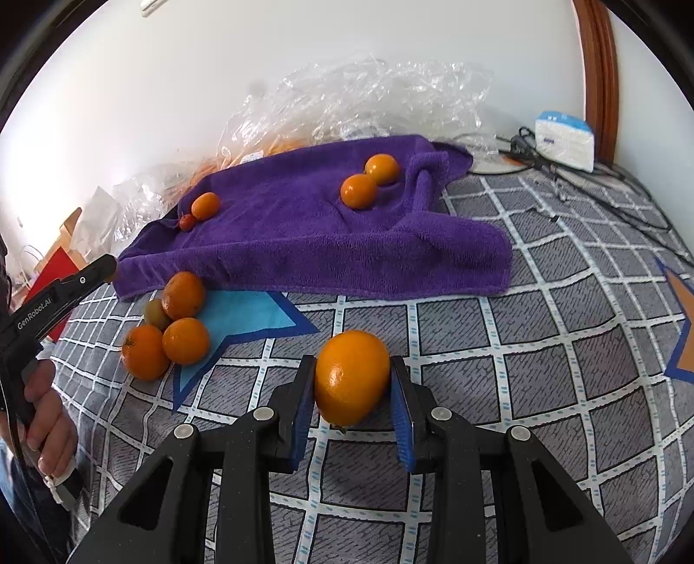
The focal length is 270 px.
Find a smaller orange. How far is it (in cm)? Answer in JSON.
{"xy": [360, 191], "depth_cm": 21.0}
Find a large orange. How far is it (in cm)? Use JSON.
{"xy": [352, 368], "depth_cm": 9.8}
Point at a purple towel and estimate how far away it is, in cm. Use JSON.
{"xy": [283, 230], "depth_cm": 23.0}
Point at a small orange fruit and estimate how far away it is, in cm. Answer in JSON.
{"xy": [186, 337], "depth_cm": 14.6}
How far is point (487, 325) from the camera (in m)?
0.13
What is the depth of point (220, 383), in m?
0.14
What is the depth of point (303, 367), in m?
0.10
